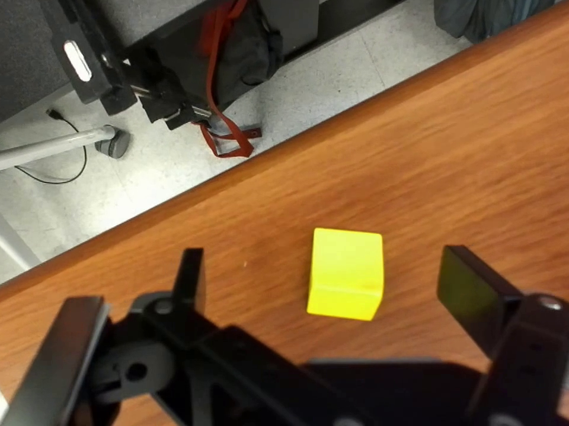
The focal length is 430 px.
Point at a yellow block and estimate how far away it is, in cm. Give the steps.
Location: (346, 271)
Edge pixels: (343, 317), (351, 231)
Apparent span = √((351 − 343)² + (317 − 231)²) = 86 px
True span ≈ 3.9 cm
Depth = focal length × true span / apparent span = 430 × 3.9 / 86 = 19.5 cm
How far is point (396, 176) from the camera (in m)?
0.186
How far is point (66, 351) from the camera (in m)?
0.095
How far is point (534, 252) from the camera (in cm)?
18.2
